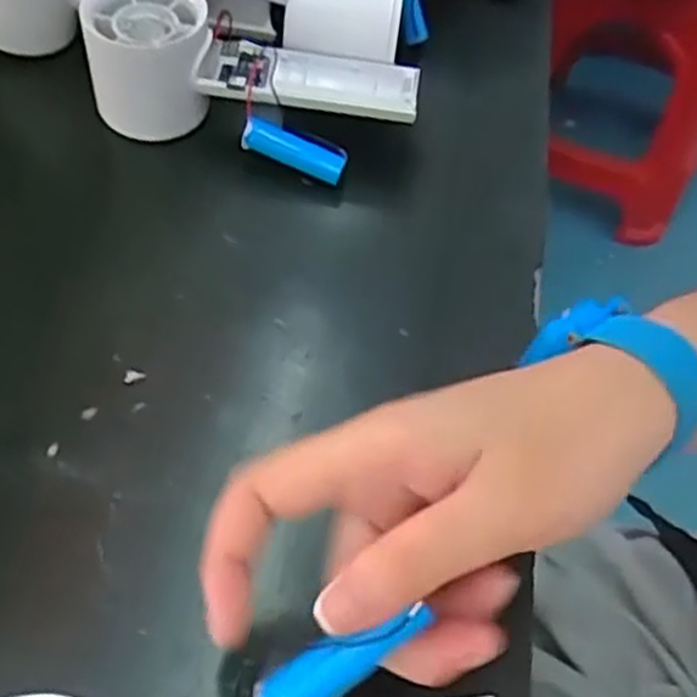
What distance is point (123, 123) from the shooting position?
41.8 centimetres

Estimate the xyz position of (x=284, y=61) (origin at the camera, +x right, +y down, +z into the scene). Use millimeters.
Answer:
(-32, -141, 427)

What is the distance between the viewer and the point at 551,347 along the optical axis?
269 millimetres

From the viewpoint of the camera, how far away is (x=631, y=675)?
41.4 centimetres

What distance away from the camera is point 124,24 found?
0.398 meters

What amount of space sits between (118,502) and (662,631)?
27.6cm

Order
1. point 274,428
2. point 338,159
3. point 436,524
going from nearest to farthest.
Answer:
point 436,524 < point 274,428 < point 338,159

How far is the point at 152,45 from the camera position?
38.9cm

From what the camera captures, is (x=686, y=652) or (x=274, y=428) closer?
(x=274, y=428)

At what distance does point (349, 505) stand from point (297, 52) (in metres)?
0.265

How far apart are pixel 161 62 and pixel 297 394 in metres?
0.169

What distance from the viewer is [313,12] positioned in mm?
422

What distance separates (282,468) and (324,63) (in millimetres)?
258

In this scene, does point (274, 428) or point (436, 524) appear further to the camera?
point (274, 428)

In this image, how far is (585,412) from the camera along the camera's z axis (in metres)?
0.235

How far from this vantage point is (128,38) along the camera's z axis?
38.9 centimetres

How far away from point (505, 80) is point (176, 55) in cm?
20.2

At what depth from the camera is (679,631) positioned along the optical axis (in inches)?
16.56

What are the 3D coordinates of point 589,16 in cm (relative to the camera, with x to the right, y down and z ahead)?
(32.0, -44.2, 116.7)

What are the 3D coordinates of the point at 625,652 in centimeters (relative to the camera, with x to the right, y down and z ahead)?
(13.6, 15.0, 42.1)

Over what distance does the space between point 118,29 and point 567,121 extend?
1.363 m

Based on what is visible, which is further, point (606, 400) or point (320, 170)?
point (320, 170)

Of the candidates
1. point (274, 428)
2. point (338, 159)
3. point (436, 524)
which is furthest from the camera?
point (338, 159)
